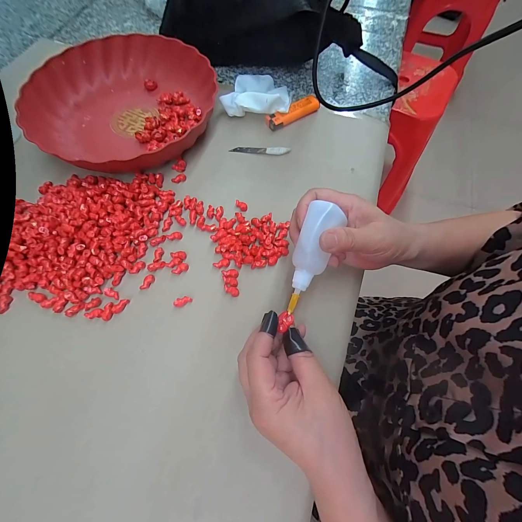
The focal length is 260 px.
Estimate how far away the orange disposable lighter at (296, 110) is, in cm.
37.7
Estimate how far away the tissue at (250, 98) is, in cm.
38.2
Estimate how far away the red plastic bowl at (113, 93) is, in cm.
36.5
